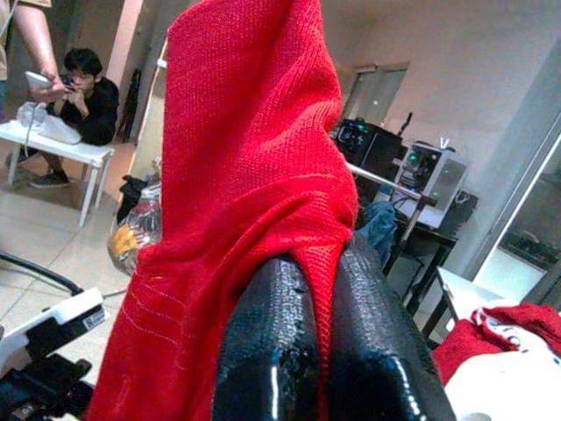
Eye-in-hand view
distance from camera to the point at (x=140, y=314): 11.3 cm
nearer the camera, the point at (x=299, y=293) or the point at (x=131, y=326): The point at (x=299, y=293)
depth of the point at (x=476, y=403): 44.2 cm
